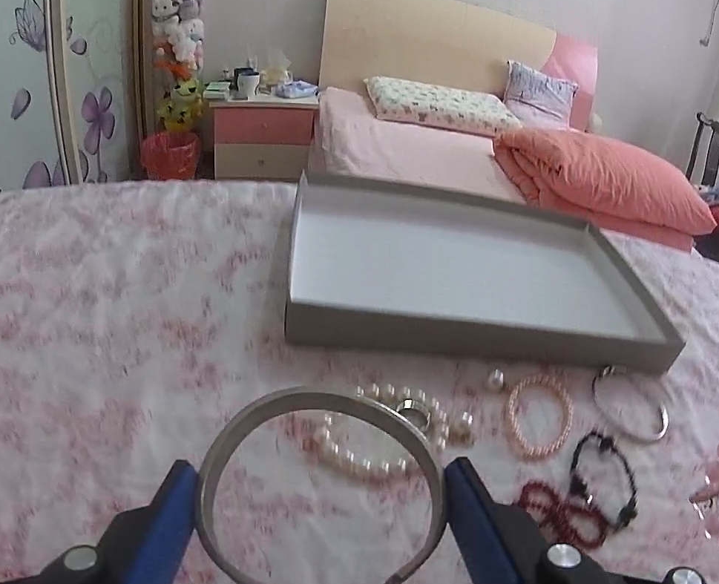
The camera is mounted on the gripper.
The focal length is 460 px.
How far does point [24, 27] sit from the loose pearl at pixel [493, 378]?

Approx. 1467 mm

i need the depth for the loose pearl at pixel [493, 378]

Approx. 285 mm

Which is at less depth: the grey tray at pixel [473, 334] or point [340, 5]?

The grey tray at pixel [473, 334]

